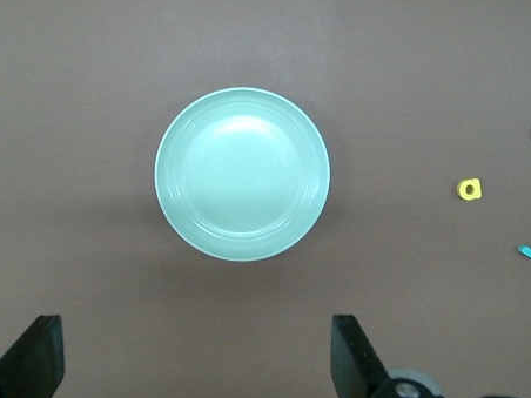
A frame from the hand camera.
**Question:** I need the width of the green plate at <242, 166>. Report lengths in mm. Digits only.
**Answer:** 197

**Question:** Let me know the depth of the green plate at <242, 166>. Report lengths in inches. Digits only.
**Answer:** 21.0

